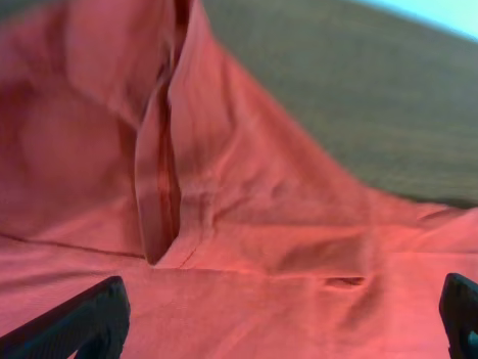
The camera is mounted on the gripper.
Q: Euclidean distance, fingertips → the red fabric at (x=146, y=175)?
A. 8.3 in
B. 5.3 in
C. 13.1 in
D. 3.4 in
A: D.
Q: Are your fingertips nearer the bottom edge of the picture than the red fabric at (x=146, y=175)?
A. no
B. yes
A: B.
